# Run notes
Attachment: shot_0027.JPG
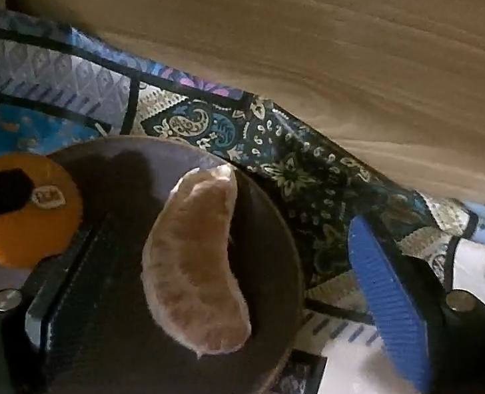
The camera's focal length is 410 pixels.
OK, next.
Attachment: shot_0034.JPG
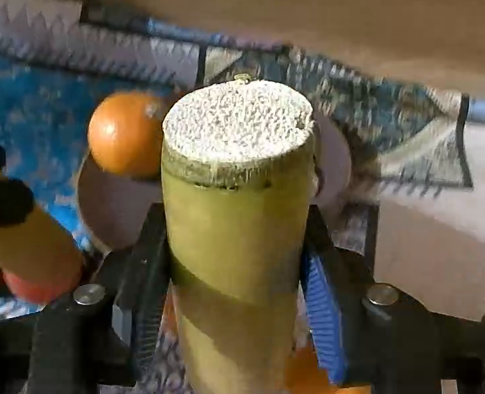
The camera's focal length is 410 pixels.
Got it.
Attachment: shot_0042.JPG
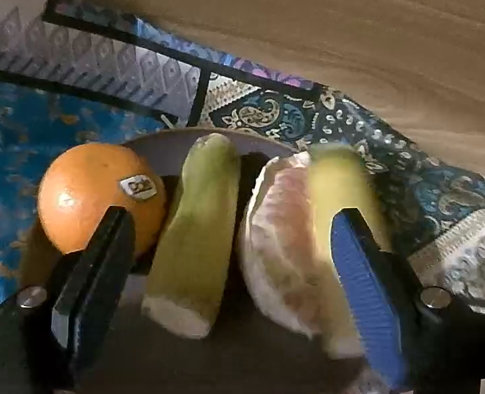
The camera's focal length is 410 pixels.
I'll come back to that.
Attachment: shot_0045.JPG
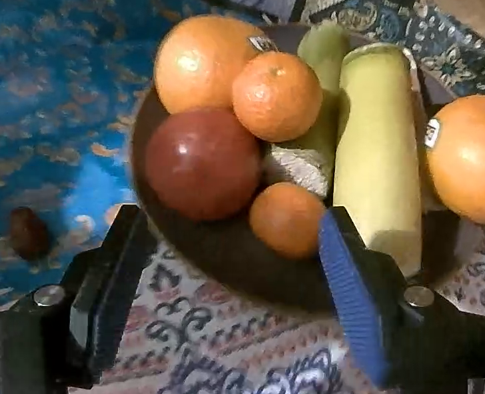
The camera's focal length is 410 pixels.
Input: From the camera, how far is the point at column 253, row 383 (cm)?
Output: 15.9 centimeters
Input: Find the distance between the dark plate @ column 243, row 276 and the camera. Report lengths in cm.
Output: 17.0 centimeters
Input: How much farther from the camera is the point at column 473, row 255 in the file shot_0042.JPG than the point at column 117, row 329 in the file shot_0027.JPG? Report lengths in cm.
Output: 4.3 centimeters
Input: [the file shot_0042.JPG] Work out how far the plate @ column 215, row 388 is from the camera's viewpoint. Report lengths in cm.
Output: 18.2 centimeters
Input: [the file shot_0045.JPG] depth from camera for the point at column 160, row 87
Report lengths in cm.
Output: 19.7 centimeters
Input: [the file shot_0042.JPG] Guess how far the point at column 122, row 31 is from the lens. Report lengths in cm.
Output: 26.1 centimeters
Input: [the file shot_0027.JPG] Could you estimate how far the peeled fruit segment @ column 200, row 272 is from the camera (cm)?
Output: 20.7 centimeters
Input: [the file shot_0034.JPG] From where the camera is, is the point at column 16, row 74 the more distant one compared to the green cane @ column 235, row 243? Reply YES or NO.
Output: YES
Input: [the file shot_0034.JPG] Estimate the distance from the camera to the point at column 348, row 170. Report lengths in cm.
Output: 27.3 centimeters
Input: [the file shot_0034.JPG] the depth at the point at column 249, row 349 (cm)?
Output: 11.2 centimeters
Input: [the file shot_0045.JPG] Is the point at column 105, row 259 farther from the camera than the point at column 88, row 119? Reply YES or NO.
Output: NO
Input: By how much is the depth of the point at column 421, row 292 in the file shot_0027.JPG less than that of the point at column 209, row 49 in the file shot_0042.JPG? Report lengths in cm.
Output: 17.9 centimeters
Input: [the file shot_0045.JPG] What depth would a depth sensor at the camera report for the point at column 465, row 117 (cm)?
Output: 16.0 centimeters
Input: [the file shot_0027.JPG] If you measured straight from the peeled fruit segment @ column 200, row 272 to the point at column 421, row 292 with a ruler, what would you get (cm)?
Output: 13.9 centimeters
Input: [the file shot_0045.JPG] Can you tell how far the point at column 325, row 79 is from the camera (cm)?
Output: 19.9 centimeters
